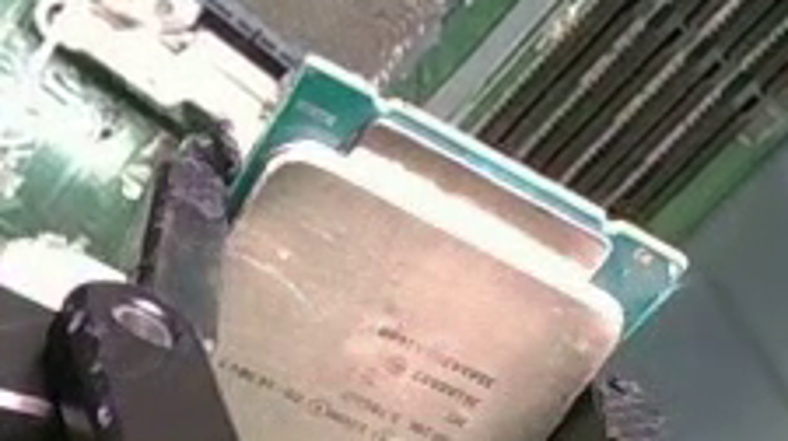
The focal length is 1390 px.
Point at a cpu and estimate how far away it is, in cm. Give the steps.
Location: (418, 306)
Edges: (224, 241), (556, 423)
Apparent span = sqrt((556 - 224)**2 + (423 - 241)**2) = 379 px
Physical span ~ 4.2 cm
Distance = focal length * physical span / apparent span = 1390 * 4.2 / 379 = 15.4 cm
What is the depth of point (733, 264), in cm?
25.5
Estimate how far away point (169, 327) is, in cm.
11.6
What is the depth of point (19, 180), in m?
0.260
